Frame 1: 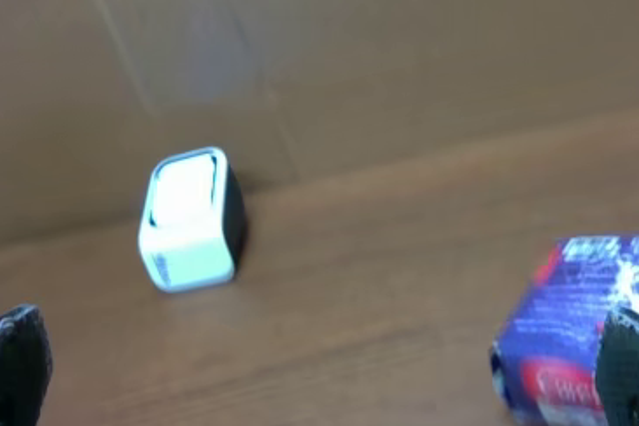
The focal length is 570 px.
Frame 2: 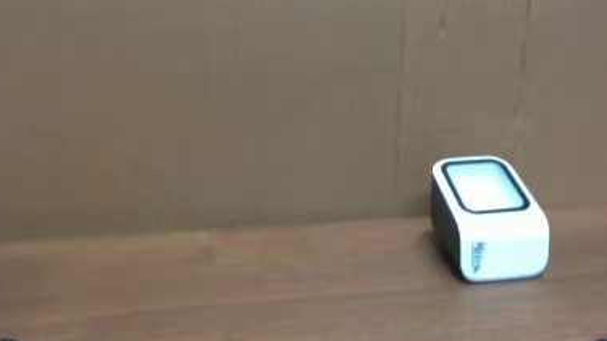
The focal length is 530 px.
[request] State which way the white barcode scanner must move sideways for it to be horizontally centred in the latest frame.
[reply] Left.
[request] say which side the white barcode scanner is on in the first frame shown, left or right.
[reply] Left.
